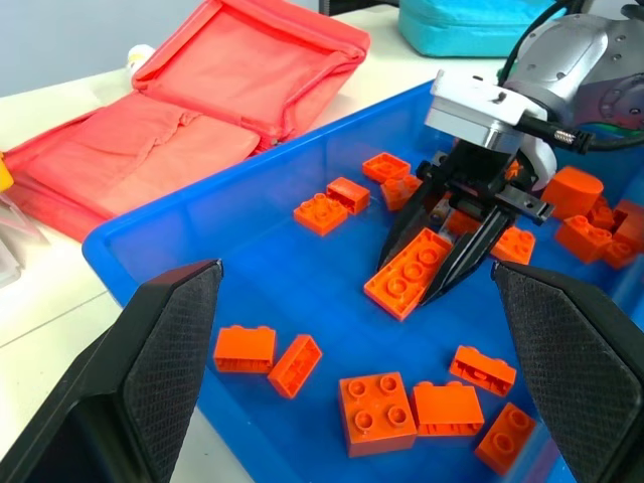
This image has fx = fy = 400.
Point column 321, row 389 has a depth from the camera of 20.5cm.
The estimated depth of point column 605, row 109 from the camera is 22.8cm.
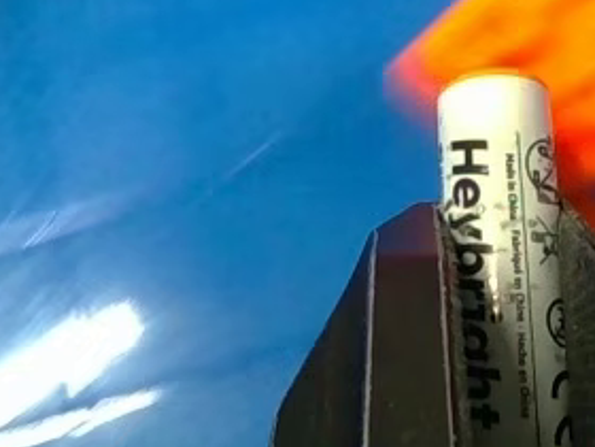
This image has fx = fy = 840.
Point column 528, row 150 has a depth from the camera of 9.6cm.
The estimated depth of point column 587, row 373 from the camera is 7.8cm.
